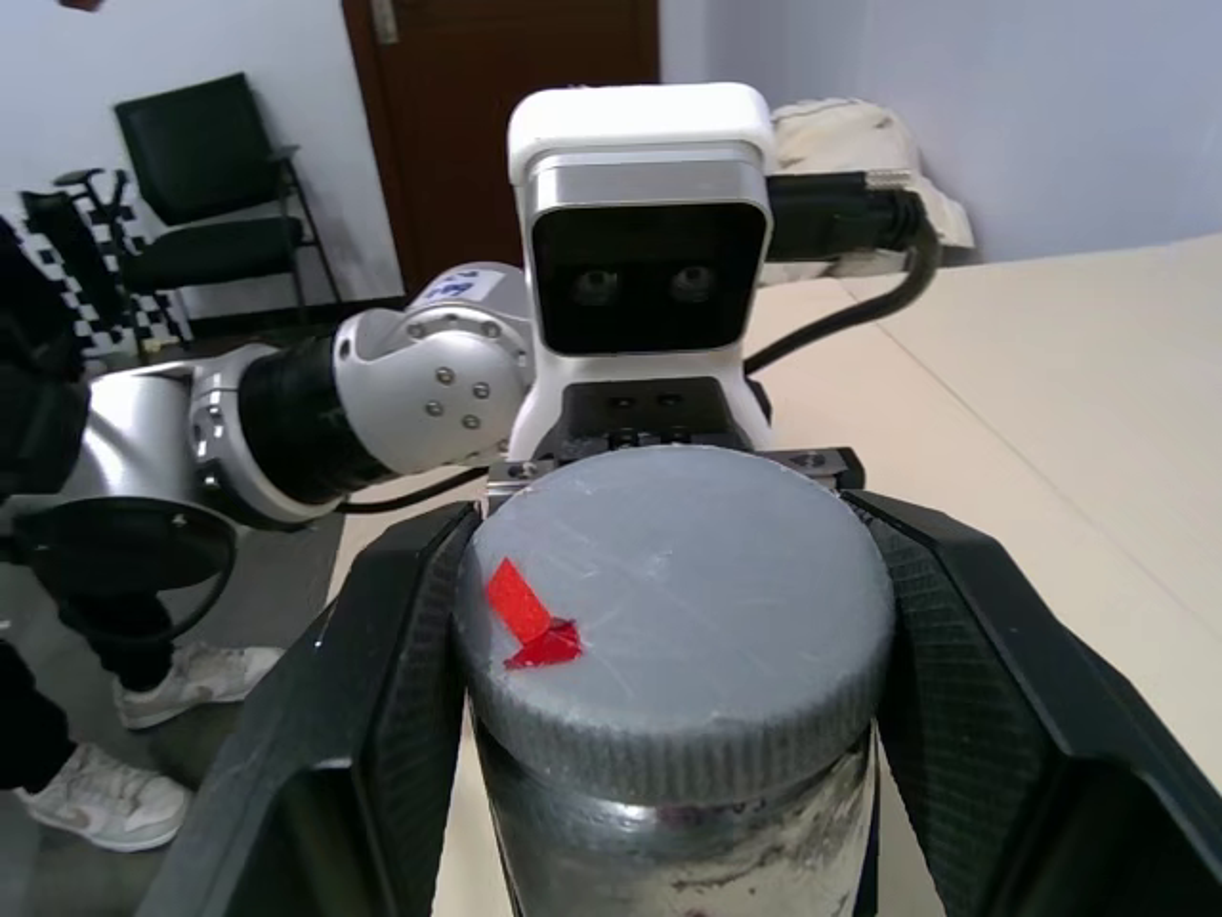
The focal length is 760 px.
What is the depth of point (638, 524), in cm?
8.2
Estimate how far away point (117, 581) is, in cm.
26.7
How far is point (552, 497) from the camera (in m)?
0.087
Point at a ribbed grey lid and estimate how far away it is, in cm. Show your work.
Position in the image: (722, 591)
Endpoints: (457, 625), (890, 625)
Span in pixels = 890 - 457 = 433 px
Real span ~ 4.2 cm
Distance from the camera = focal length * real span / span in pixels = 760 * 4.2 / 433 = 7.4 cm
